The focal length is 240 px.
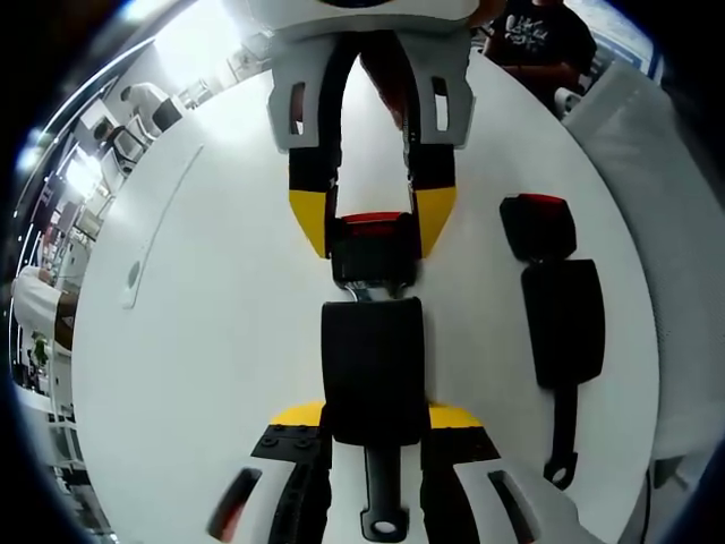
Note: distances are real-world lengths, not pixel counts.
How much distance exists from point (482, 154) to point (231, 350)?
253mm

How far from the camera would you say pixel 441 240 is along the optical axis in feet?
0.485

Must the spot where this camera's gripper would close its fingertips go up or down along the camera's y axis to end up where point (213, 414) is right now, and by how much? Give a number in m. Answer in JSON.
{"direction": "down", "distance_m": 0.032}

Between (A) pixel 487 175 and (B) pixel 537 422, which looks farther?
(A) pixel 487 175

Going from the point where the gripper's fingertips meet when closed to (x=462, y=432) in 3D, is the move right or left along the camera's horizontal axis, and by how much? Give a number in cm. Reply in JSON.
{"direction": "right", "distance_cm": 3.1}

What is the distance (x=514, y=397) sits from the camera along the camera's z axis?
0.362 feet

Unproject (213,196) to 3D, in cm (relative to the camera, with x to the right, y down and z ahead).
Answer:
(-16.9, -9.8, 20.0)

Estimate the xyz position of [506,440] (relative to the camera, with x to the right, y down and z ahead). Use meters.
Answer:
(0.078, 0.088, 0.102)

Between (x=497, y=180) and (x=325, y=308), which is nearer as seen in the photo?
(x=325, y=308)

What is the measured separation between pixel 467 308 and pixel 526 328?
41 millimetres

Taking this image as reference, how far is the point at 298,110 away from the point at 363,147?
11.1 cm

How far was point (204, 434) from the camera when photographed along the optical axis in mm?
122

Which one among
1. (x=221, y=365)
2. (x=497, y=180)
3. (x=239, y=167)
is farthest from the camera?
(x=239, y=167)

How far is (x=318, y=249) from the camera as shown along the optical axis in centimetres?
14.0

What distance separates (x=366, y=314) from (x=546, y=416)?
12.8cm

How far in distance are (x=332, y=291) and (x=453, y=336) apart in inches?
3.01

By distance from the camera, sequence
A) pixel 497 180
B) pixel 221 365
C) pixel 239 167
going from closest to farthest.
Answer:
pixel 221 365 → pixel 497 180 → pixel 239 167

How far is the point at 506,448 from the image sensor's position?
100 mm

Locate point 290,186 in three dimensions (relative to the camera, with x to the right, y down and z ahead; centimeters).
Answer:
(-4.3, -5.3, 11.2)

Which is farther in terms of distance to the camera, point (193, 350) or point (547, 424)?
point (193, 350)

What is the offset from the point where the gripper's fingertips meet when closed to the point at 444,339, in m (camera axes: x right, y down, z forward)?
(0.037, -0.030, 0.012)

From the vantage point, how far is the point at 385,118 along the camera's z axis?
203mm

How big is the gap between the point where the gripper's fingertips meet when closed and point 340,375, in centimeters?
3.4

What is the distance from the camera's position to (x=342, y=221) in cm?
13.6

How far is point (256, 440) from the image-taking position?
0.119 m

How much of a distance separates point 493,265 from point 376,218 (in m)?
0.079

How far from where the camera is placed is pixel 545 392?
0.352ft
